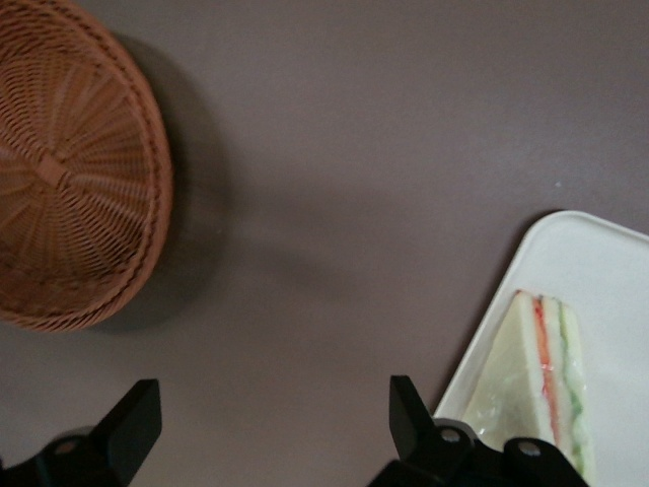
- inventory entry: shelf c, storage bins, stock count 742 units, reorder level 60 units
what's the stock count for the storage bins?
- the stock count is 742 units.
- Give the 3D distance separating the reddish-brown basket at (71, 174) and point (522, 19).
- It comes to 41.5 cm.
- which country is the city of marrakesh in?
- marrakesh is in morocco.
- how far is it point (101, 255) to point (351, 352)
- 26.2 cm or so.
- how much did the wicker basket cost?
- can't tell from the photo
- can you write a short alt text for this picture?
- a woven basket and a wrapped sandwich on a white tray, seen from above with black gripper fingers at the bottom edge.
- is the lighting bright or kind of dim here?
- it's kind of dim, with soft shadows on the surface.
